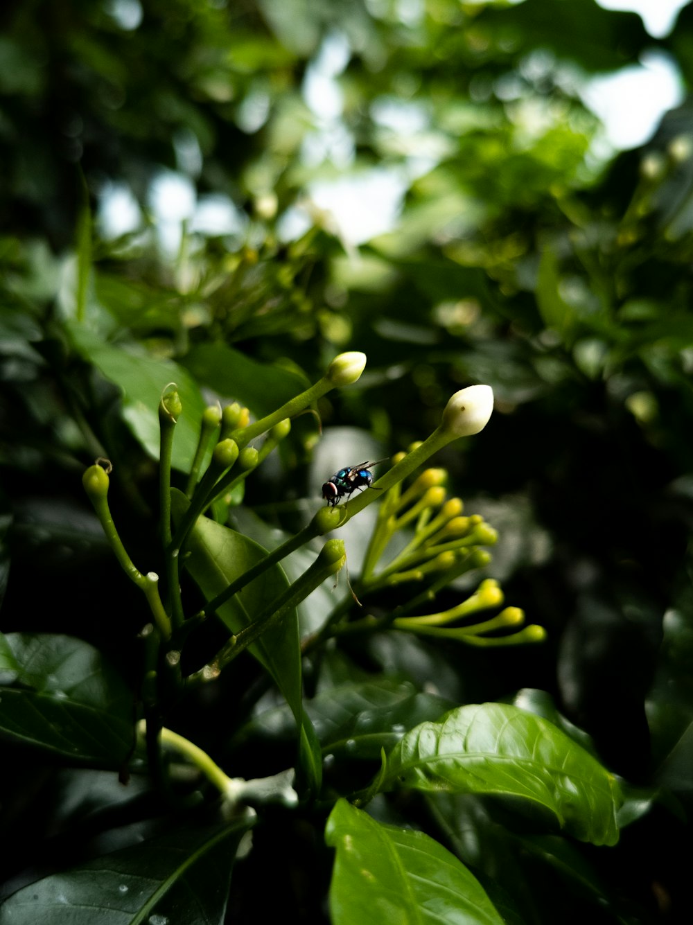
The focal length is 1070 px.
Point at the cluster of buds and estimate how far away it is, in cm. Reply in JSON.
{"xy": [439, 565], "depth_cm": 12.7}
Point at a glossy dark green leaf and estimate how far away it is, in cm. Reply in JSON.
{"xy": [240, 610], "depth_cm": 10.7}
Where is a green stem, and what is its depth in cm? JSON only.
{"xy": [166, 505], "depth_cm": 9.9}
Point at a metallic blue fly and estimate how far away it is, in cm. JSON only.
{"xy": [349, 482], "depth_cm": 11.7}
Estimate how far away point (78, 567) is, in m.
0.139
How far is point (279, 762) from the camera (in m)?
0.124
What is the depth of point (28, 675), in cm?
11.0
